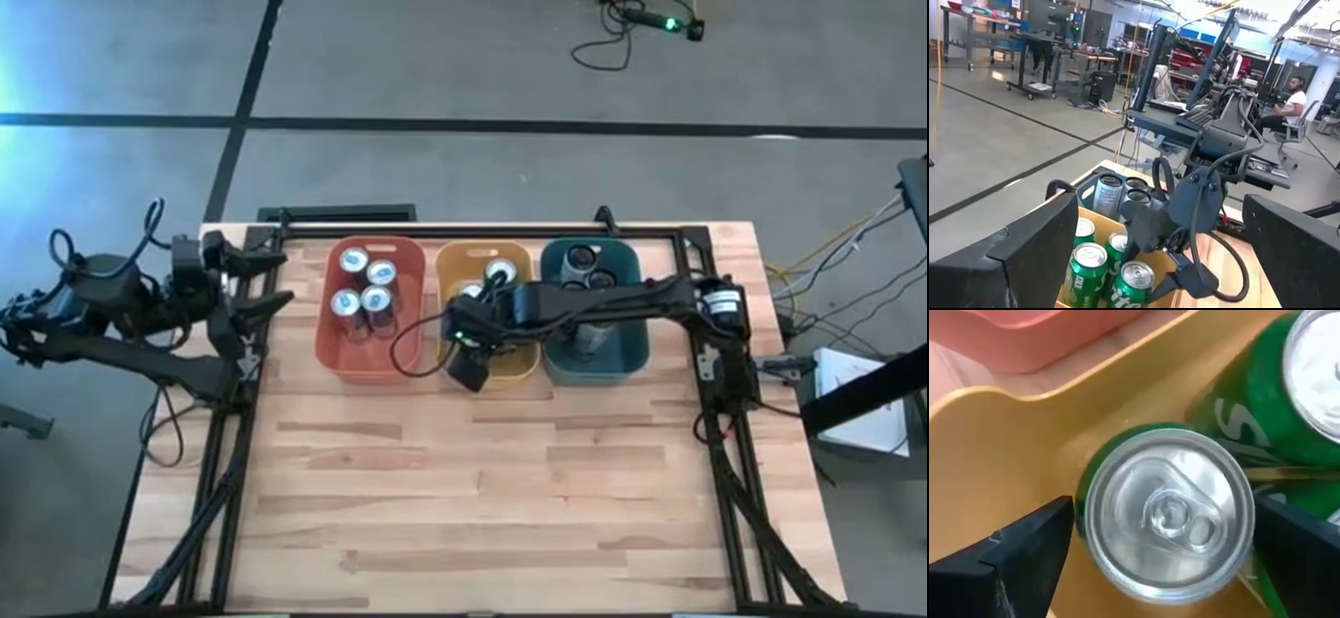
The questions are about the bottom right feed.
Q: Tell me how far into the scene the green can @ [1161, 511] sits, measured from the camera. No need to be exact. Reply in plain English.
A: Roughly 8 cm.
